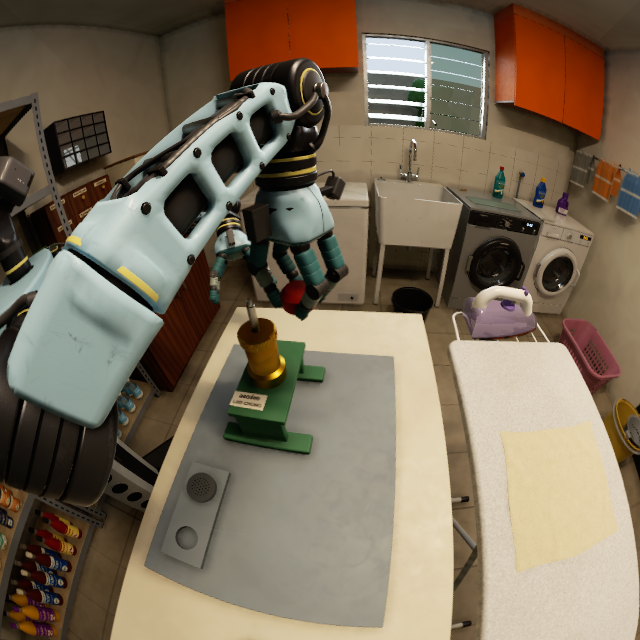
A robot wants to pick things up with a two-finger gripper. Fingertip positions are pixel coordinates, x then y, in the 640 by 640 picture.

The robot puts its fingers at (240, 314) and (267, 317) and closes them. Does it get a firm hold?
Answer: Yes

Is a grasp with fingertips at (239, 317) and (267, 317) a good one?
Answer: Yes

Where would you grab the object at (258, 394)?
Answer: [[242, 321], [264, 315]]

